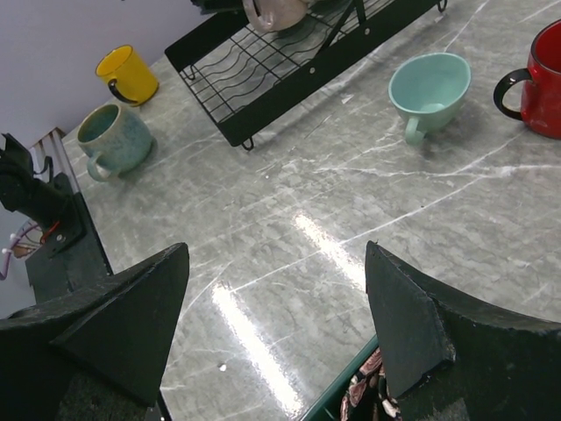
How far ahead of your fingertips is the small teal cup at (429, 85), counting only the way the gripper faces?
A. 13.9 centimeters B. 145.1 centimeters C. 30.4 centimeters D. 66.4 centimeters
C
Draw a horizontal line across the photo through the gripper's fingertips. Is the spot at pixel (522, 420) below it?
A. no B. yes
B
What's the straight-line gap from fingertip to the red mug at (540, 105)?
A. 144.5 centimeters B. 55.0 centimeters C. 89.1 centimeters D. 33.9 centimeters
D
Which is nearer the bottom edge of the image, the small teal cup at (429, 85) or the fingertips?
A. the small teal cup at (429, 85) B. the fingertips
B
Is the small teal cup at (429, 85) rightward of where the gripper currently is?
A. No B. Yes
B
